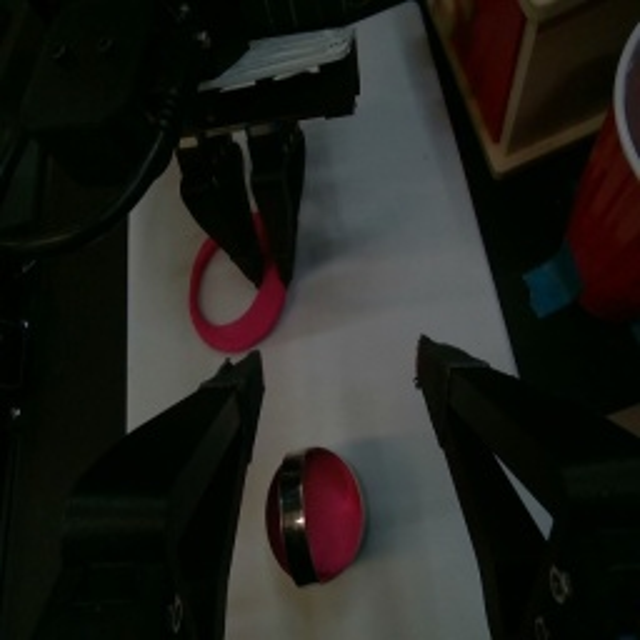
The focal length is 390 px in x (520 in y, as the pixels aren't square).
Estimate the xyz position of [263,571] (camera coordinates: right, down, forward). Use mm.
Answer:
(-32, 110, 228)

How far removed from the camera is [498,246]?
244 mm

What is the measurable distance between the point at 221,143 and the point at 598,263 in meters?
0.20

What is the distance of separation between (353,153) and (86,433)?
25.0 cm

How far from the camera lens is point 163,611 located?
0.07 m

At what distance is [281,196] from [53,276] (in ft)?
0.78

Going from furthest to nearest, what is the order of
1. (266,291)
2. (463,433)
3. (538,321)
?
(266,291)
(538,321)
(463,433)

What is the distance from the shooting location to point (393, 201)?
0.887ft

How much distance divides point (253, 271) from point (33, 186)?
10.44 inches

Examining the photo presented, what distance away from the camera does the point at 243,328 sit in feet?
0.88

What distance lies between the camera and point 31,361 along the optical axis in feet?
1.03

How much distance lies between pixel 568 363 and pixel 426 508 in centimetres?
10.0

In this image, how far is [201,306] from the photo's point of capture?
287mm

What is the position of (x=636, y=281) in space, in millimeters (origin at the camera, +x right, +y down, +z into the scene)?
(145, -13, 176)

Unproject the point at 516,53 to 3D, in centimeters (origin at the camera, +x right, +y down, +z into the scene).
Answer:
(10.3, -10.4, 20.2)

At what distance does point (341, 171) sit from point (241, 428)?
204 millimetres

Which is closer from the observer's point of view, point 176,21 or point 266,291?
point 176,21

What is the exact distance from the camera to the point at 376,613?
20.8 cm

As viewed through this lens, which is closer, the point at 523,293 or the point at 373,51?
the point at 523,293

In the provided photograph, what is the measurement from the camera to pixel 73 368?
30.3 cm

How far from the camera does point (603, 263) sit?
184 mm

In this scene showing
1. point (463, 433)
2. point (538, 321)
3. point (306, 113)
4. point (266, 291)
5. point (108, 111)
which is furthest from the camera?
point (266, 291)
